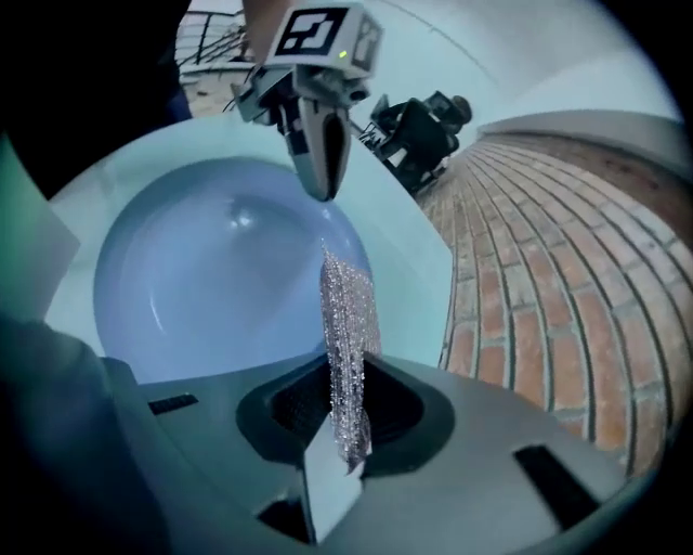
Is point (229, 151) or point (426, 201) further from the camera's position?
point (426, 201)

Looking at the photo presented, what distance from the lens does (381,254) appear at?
256 mm

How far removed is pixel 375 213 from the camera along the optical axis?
0.935ft

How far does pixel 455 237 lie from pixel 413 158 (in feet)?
3.29

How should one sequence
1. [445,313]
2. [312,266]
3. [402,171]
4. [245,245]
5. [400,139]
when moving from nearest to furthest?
[245,245], [312,266], [445,313], [400,139], [402,171]

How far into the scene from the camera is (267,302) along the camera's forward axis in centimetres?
14.1

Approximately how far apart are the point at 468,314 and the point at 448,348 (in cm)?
8.3

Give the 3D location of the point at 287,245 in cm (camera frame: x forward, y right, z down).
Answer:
(16.9, -6.6, -3.2)

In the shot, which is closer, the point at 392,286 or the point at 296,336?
the point at 296,336

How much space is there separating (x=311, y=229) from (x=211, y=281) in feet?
0.39

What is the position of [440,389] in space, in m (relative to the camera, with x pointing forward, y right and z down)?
(0.055, 0.038, 0.048)

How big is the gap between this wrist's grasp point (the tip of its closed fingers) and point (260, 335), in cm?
7.3

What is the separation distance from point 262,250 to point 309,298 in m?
0.07

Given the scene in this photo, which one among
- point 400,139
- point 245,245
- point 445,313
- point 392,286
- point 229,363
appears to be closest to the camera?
point 229,363

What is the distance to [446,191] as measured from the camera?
0.96m

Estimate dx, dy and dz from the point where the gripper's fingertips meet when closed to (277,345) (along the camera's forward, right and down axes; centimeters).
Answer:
(2.5, -5.6, 0.8)

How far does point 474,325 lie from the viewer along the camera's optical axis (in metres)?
0.27

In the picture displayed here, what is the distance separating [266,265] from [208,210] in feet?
0.28

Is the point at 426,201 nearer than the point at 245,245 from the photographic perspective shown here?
No

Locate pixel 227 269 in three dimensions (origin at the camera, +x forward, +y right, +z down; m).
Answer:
(0.130, -0.110, -0.006)

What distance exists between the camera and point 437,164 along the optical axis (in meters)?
1.08

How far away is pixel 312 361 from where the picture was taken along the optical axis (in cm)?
8.8

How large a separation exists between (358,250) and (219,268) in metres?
0.14

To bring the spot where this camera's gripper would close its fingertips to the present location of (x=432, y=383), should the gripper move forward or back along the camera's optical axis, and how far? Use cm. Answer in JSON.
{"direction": "back", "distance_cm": 4.5}

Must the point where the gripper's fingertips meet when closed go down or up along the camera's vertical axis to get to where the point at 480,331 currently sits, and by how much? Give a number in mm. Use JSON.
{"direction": "down", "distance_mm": 51}

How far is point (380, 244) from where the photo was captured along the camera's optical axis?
263mm

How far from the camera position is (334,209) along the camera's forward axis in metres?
0.18
